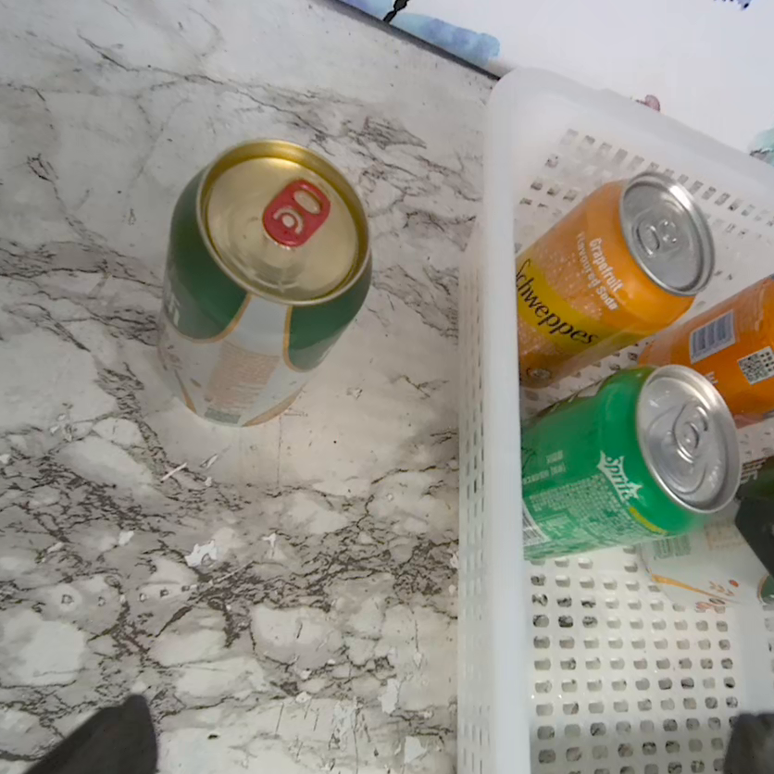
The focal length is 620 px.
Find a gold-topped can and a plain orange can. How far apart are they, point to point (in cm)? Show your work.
Gold-topped can: pixel (266, 266), depth ≈ 18.6 cm
Plain orange can: pixel (611, 273), depth ≈ 25.3 cm
Gap in the image plane ≈ 12.2 cm
Depth gap = 25.3 − 18.6 = 6.7 cm
Straight-line distance = √(gap in the image plane² + depth gap²) = √(12.2² + 6.7²) = 13.9 cm
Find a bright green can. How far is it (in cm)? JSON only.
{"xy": [630, 455], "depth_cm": 22.2}
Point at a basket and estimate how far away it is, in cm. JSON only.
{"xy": [605, 682], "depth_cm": 32.0}
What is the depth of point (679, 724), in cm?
33.2
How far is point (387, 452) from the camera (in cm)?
30.8
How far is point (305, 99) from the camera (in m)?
0.35
